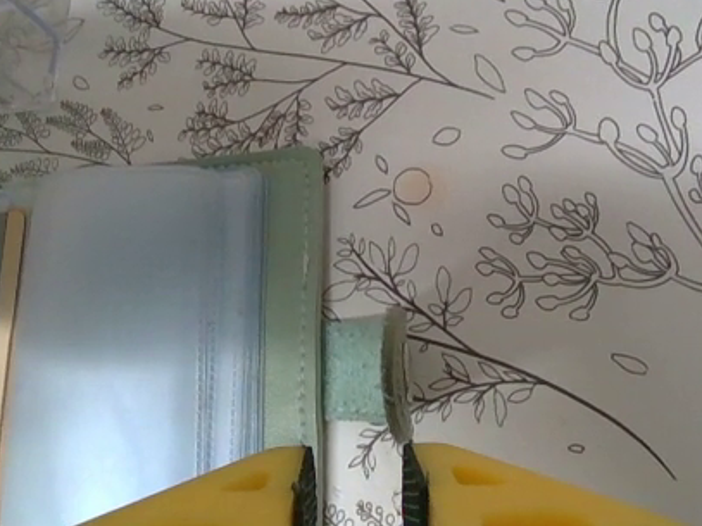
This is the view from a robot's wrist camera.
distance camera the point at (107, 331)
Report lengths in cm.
Close to 16.7 cm.
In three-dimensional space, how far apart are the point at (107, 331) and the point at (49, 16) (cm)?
Approximately 10.4 cm.
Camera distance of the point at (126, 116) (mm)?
Its depth is about 186 mm.
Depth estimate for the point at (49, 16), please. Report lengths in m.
Approximately 0.201 m.
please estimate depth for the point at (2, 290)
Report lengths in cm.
18.2 cm or so.
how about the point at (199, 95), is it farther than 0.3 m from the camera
No.
